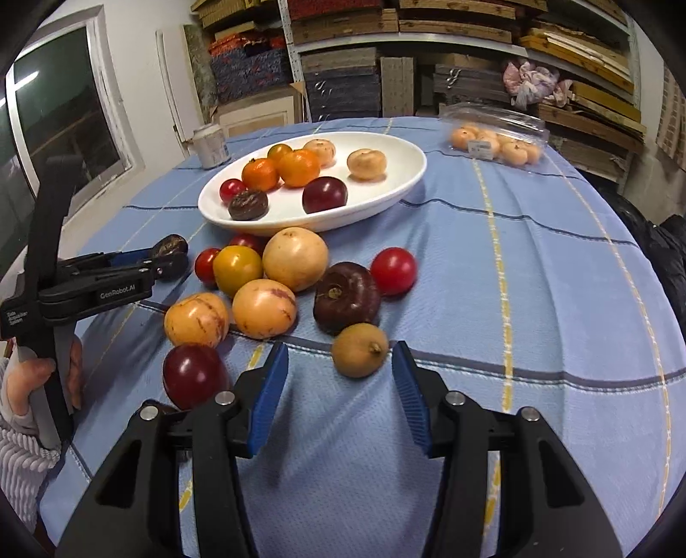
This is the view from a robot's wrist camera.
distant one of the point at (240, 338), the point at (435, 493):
point at (240, 338)
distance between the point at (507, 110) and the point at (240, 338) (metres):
0.499
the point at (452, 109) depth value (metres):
0.333
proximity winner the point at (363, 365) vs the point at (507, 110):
point at (363, 365)
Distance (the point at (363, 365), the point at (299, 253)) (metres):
0.082
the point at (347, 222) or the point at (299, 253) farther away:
point at (347, 222)
